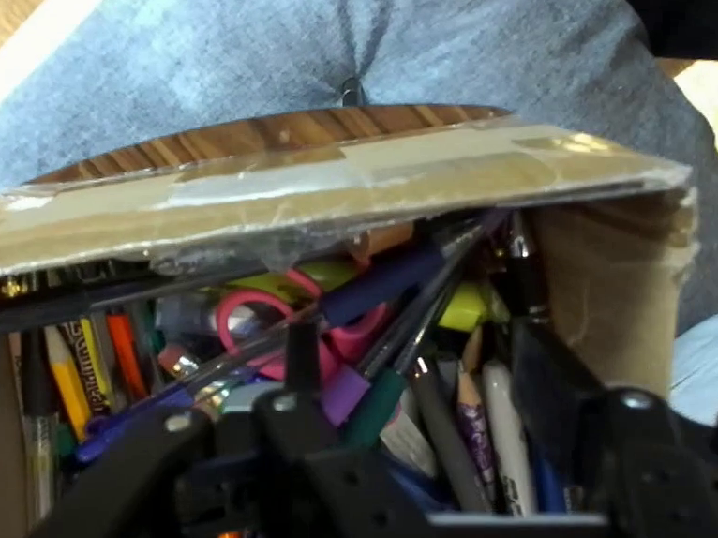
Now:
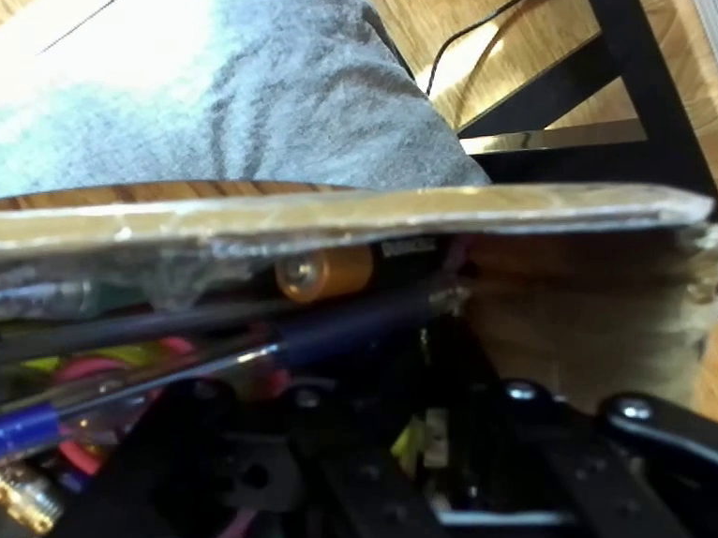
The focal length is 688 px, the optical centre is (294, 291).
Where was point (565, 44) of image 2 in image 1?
out of view
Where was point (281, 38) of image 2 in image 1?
out of view
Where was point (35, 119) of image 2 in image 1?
[173, 0]
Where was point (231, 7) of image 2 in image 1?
out of view
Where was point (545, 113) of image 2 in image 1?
out of view
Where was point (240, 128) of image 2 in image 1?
out of view
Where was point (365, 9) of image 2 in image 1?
out of view
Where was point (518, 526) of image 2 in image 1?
on the gripper
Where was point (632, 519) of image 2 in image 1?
on the gripper
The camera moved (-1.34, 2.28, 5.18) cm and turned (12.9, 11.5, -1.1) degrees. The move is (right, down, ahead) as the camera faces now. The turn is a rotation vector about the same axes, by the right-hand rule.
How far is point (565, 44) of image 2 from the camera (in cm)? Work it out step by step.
In image 1: out of view, so can't triangulate
Estimated depth ~ 132.1 cm
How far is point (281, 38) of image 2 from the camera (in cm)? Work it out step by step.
In image 1: out of view, so can't triangulate
Estimated depth ~ 68.1 cm
